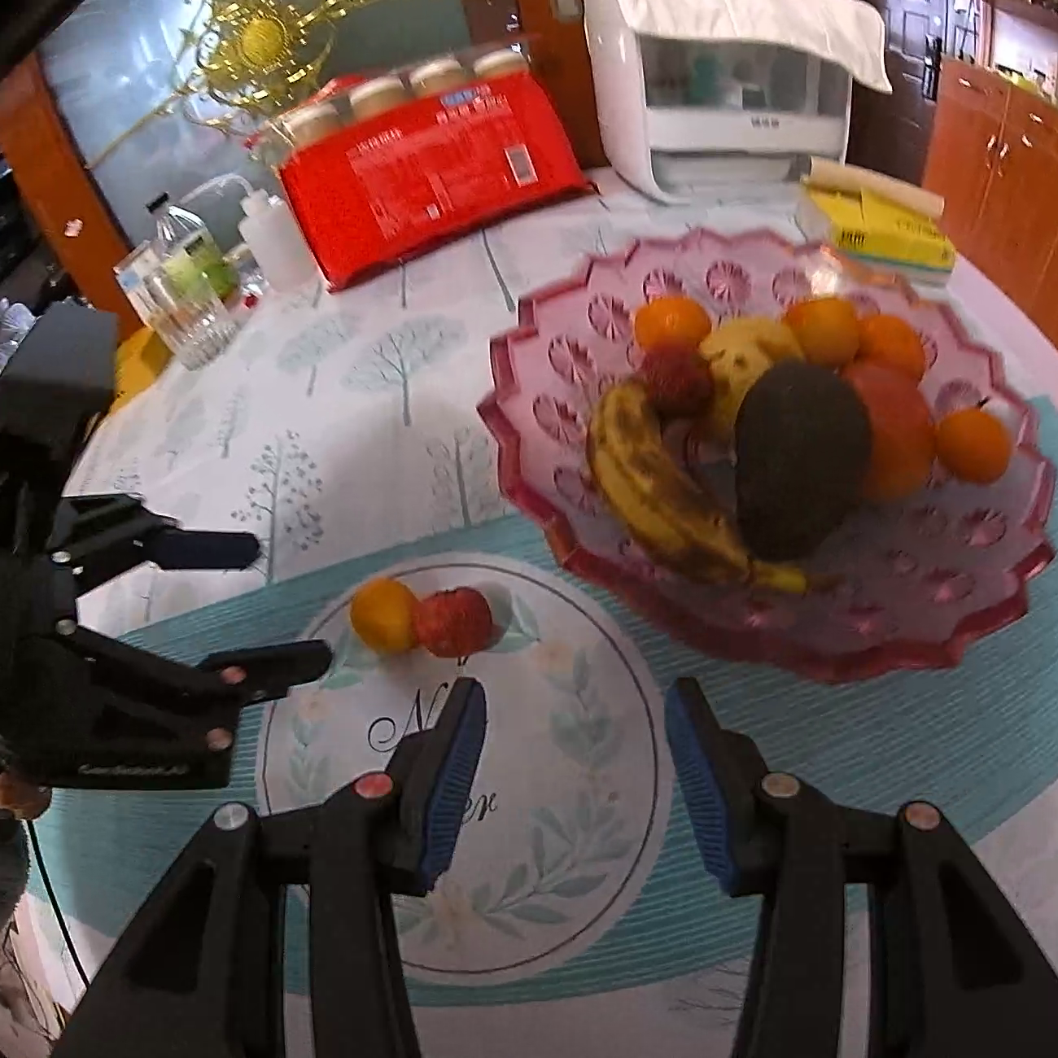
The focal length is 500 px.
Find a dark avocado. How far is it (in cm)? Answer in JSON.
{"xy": [801, 424], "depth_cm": 15.8}
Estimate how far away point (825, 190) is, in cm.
31.3
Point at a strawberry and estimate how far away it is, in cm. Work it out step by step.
Location: (452, 622)
Edge pixels: (414, 631), (491, 617)
Apparent span = √((491 − 414)² + (631 − 617)²) = 78 px
Real span ≈ 3.3 cm
Distance from the camera = focal length × real span ÷ apparent span = 500 × 3.3 ÷ 78 = 21.2 cm
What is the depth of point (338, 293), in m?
0.407
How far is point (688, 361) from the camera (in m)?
0.195
